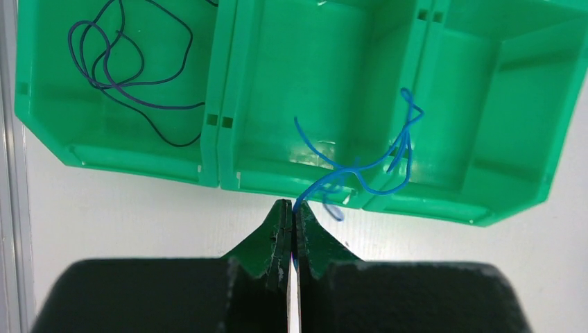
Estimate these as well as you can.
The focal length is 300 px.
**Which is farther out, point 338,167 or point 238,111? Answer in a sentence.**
Point 338,167 sits farther back.

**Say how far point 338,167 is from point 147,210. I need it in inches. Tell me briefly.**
About 7.1 inches, straight-line.

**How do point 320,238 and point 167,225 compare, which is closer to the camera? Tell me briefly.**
Point 320,238, I think.

